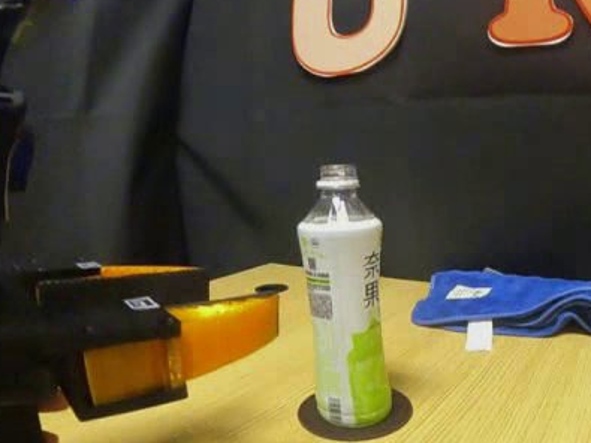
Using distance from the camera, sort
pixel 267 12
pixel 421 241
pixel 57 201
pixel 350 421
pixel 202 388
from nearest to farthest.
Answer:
pixel 350 421 < pixel 202 388 < pixel 421 241 < pixel 267 12 < pixel 57 201

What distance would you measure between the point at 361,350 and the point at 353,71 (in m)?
0.55

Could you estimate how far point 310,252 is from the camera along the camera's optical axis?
12.67 inches

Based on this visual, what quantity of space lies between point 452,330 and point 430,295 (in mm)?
113

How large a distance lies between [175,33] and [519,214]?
876 mm

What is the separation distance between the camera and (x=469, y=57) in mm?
589

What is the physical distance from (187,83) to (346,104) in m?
0.50

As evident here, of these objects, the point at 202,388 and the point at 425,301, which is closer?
the point at 202,388

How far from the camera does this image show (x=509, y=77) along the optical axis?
0.56 m

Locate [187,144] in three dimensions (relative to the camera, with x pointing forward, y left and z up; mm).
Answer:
(1119, 268, 205)

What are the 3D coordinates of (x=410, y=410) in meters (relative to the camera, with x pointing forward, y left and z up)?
(0.358, -0.087, -0.178)

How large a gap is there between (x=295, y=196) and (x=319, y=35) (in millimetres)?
330

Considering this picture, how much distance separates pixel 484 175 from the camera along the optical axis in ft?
2.02

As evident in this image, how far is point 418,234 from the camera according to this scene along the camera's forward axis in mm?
717

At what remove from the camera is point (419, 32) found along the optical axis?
63.4 cm

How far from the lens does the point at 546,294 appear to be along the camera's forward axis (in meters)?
0.51

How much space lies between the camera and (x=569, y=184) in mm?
529

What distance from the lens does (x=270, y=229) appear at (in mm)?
954

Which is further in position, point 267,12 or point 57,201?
point 57,201

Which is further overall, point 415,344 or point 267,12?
point 267,12

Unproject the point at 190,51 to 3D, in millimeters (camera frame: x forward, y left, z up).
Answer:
(1060, 277, 446)

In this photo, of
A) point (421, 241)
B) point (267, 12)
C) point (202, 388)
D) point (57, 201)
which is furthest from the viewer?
point (57, 201)

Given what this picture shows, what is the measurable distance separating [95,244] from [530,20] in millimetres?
942
